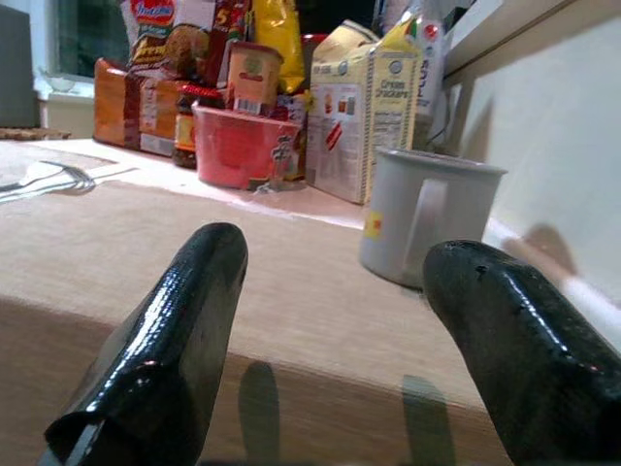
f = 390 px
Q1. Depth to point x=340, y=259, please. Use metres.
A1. 0.280m.

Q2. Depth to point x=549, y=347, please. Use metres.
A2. 0.061m.

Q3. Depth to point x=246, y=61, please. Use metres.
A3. 0.453m.

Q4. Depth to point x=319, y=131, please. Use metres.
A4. 0.532m.

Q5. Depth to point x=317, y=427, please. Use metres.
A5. 0.154m.

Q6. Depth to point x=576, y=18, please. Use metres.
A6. 0.270m.

